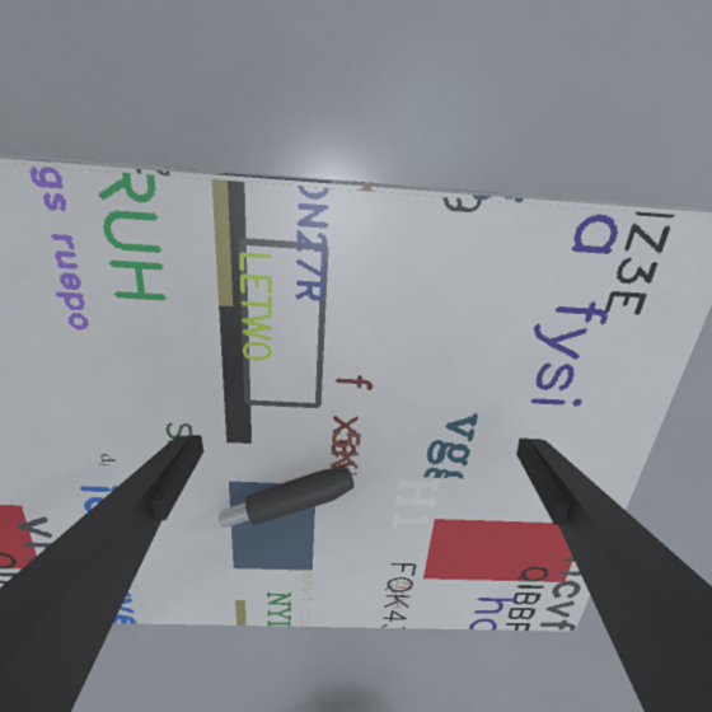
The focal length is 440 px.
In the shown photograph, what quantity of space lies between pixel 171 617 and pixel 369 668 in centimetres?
11.0

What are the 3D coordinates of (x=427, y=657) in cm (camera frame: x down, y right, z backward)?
(14.9, 3.5, -21.7)

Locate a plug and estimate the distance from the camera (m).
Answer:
[290, 497], 0.132 m

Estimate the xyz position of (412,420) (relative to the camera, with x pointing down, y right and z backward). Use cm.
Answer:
(1.9, 1.7, -13.2)

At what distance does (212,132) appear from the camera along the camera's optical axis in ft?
0.395

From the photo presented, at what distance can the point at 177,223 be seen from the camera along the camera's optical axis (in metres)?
0.107

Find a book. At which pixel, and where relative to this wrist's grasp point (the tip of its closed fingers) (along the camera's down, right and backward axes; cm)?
(333, 376), offset (-1.7, -0.7, -1.3)

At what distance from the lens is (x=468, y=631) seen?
21.0 centimetres

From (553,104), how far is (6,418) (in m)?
0.178

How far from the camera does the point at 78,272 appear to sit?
0.365ft

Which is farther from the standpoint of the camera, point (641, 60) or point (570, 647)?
point (570, 647)

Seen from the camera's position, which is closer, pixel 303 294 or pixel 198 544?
pixel 303 294

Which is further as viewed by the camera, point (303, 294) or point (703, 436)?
point (703, 436)

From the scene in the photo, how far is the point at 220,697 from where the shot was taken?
0.738 feet

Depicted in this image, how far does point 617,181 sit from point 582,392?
6.3 cm

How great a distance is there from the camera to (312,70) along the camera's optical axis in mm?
115

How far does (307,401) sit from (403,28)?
101mm

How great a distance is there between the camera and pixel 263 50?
0.113 metres

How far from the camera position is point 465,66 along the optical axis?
0.380ft
